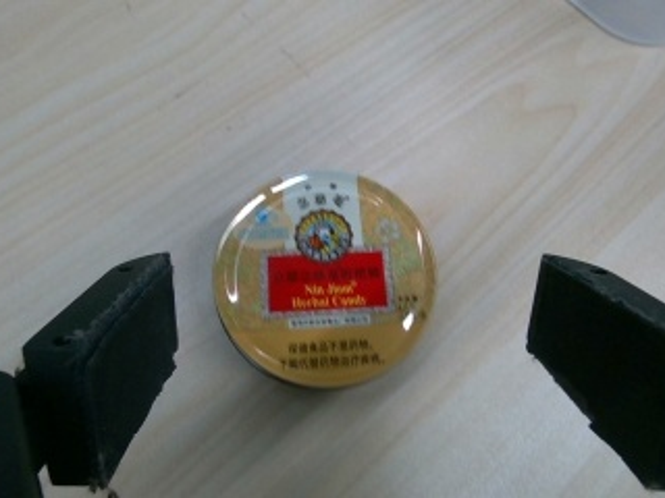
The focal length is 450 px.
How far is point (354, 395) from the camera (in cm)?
15.2
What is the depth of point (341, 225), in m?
0.14
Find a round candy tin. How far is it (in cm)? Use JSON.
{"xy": [325, 272], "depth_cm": 14.0}
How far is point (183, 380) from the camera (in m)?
0.15
